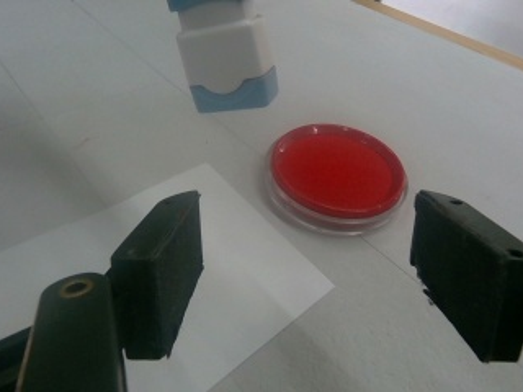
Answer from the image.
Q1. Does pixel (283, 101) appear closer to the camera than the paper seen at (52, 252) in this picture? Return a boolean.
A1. false

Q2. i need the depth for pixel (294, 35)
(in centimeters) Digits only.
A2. 35.6

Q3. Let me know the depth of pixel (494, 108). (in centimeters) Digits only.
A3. 28.2

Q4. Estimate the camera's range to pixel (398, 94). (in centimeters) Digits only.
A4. 28.8

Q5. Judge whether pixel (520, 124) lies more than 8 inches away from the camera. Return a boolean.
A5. true

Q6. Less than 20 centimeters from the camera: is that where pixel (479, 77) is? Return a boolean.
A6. false

